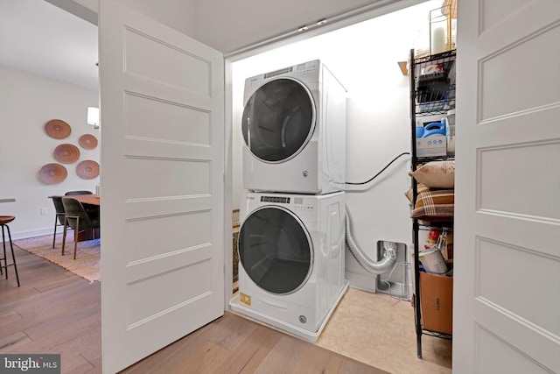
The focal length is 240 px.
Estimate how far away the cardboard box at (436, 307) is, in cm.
128.9
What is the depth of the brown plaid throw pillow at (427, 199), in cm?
118.9
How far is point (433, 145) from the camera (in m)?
1.31
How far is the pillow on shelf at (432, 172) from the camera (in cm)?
121.7
